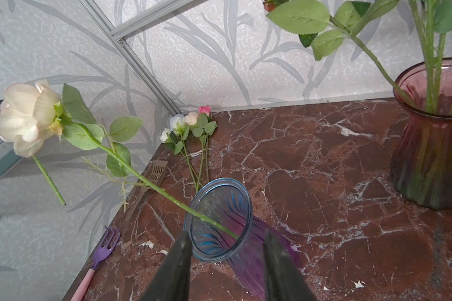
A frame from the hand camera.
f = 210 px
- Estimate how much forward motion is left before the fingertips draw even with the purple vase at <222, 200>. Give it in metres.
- 0.166 m
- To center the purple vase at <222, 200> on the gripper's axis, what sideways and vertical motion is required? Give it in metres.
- 0.001 m right, 0.153 m down
